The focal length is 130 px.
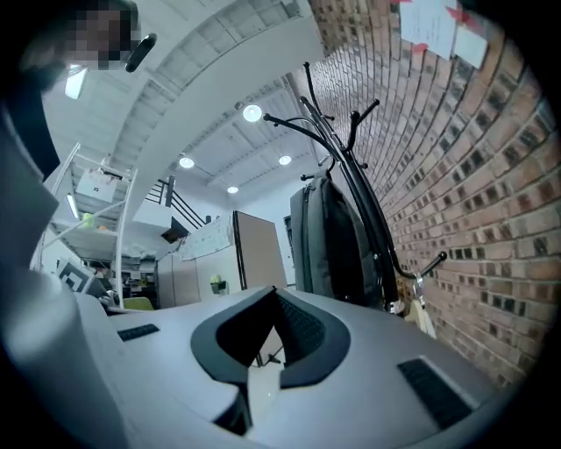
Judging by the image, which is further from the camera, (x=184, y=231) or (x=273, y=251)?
(x=184, y=231)

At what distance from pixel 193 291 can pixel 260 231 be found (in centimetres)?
133.9

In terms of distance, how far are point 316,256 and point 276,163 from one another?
629.0 centimetres

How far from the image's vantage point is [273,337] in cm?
129.3

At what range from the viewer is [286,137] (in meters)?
4.619

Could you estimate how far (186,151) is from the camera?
3.914 meters

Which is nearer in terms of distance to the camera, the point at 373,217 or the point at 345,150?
the point at 373,217

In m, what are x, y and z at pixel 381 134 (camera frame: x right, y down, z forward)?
(0.672, -0.569, 0.633)

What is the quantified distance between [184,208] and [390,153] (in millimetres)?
4604

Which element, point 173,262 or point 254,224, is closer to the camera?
point 254,224

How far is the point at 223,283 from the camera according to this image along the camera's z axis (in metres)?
1.318

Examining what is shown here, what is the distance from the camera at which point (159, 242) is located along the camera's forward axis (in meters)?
3.040

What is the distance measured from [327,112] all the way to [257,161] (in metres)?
4.495

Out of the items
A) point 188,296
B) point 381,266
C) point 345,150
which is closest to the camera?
point 381,266

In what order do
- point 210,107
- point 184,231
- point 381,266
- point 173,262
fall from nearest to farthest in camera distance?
point 381,266, point 210,107, point 173,262, point 184,231

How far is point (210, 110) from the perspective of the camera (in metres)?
0.956

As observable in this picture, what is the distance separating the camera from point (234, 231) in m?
1.402

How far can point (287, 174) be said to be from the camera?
579.2 cm

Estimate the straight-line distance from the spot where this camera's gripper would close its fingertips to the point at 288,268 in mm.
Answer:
5304

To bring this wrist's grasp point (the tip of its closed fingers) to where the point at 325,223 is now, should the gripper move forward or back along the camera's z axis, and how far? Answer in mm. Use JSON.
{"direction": "forward", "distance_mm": 106}

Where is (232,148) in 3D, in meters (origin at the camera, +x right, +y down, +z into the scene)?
(-1.762, -2.860, 4.608)

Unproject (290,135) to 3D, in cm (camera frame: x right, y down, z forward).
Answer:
(48.4, -336.3, 457.9)

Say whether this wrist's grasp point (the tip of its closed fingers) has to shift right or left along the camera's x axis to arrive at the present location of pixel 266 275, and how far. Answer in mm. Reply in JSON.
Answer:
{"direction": "left", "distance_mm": 132}

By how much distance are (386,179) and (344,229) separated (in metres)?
0.986

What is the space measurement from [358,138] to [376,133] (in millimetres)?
357

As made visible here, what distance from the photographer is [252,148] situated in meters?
4.862

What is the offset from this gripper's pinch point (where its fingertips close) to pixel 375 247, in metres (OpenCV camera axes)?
(0.214, 0.001, 0.134)
